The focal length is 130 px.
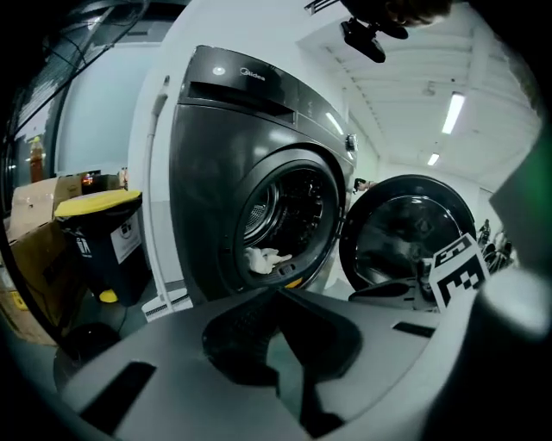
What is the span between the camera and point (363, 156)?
107.11 inches

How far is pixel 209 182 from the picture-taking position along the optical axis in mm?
174

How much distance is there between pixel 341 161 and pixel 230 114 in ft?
1.08

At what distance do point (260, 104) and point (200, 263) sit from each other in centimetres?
29.2

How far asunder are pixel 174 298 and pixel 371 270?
0.83 metres

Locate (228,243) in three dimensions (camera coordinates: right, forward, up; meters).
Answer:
(-0.086, 0.232, -0.040)

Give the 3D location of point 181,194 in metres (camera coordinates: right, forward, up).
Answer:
(-0.130, 0.158, 0.039)

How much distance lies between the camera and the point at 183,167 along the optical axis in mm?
148

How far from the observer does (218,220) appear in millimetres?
203

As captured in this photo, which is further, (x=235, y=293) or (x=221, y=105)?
(x=235, y=293)

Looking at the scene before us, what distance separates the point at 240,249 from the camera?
0.26 meters

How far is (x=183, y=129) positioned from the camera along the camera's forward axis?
129 mm

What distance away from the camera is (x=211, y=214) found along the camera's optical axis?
0.631 feet

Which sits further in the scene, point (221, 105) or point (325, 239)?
point (325, 239)

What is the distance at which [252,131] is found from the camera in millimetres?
179

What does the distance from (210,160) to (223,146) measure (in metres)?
0.03

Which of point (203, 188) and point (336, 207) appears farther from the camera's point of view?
point (336, 207)
